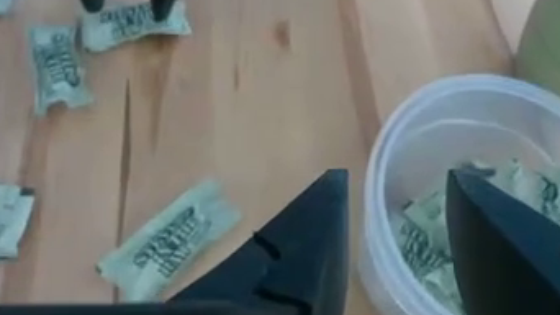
Please identify which of the spot at pixel (x=496, y=230) and the spot at pixel (x=164, y=138) is nearest the camera. The spot at pixel (x=496, y=230), I think.
what's the real distance the spot at pixel (x=166, y=214) to the spot at pixel (x=48, y=258) Straight line: 5.0 cm.
Which one is farther, camera-wise: the spot at pixel (x=431, y=202) or the spot at pixel (x=10, y=28)? Looks like the spot at pixel (x=10, y=28).
Could you tell me how far apart the spot at pixel (x=10, y=28) and the spot at pixel (x=164, y=138) really are? I'd say 10.4 cm.
distance from the spot at pixel (x=254, y=132) to the spot at pixel (x=496, y=230)? Looks like 20.8 cm.
Camera distance of the spot at pixel (x=48, y=258)? Looks like 24.8 cm.
How much distance separates the camera from the spot at pixel (x=254, y=132)? The depth is 28.1 cm.
Please tell me the depth of the spot at pixel (x=166, y=214) as seen from the camera. The spot at pixel (x=166, y=214) sits about 25.3 cm away.
